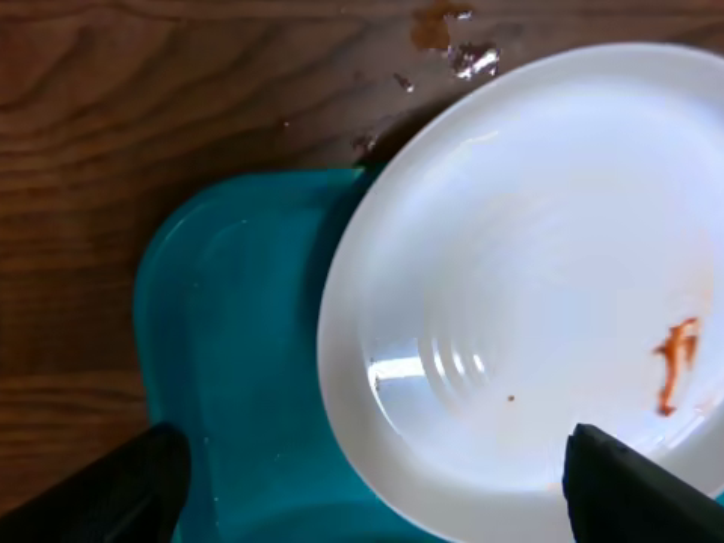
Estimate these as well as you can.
Question: After flipping this image so left swaps with right, is the turquoise tray at pixel 227,302 on the left or right?
1: left
2: right
Answer: 2

Question: Suppose the turquoise tray at pixel 227,302 gets bumped leftward in the photo. Does that move it toward the centre?
1: yes
2: no
Answer: 2

Question: Taking max over x of the image's centre point and the white plate at pixel 573,240, which would be picked, the centre or the object?
1: the centre
2: the object
Answer: 2

Question: Which way should the white plate at pixel 573,240 slide to reach the nearer side edge of the photo, right or left?
1: right
2: left
Answer: 1

